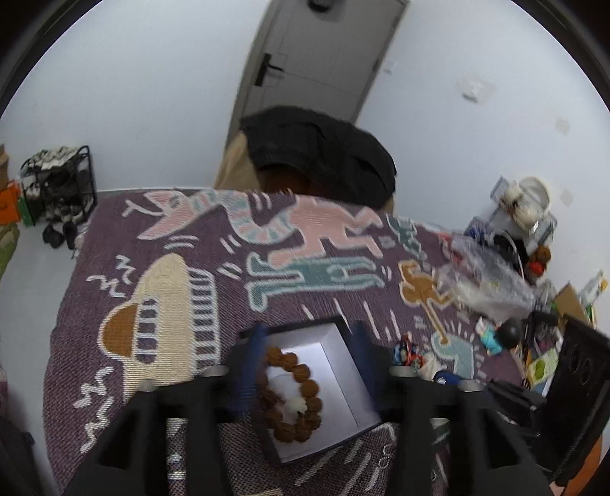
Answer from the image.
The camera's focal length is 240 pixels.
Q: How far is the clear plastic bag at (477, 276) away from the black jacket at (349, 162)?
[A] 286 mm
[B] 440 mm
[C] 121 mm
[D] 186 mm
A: B
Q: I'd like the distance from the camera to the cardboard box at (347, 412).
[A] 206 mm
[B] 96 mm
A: A
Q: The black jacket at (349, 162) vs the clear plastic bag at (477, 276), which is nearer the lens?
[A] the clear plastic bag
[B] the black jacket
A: A
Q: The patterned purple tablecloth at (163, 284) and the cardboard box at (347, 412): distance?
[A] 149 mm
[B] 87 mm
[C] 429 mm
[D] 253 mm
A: D
